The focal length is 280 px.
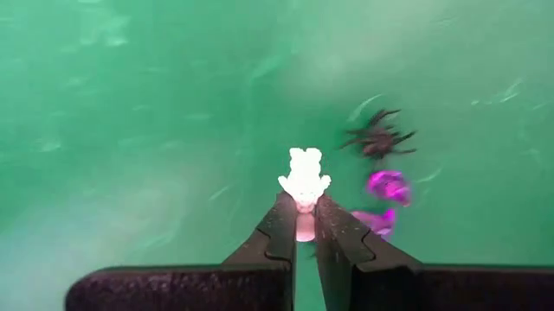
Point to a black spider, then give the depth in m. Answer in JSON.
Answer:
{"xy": [377, 141], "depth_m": 0.137}

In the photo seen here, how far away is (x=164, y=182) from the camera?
0.14 m

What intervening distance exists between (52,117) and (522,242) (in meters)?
0.26

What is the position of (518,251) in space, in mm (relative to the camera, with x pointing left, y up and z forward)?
(-141, -55, 163)

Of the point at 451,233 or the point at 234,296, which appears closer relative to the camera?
the point at 234,296

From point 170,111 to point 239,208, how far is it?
0.192 feet

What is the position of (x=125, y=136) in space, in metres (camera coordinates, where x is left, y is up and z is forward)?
(0.072, 0.010, 0.131)

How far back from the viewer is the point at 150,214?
144 millimetres

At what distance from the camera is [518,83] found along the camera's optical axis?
132 mm

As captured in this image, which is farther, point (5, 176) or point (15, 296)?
point (15, 296)

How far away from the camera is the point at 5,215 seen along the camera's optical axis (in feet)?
0.46

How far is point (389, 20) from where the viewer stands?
121mm

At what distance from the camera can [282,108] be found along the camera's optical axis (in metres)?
0.13

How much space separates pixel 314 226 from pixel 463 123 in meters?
0.10

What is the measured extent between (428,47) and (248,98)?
0.08 meters

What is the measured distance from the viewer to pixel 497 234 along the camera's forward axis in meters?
0.16

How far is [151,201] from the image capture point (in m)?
0.14

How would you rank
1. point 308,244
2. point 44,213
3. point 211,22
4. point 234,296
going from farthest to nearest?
1. point 44,213
2. point 211,22
3. point 308,244
4. point 234,296
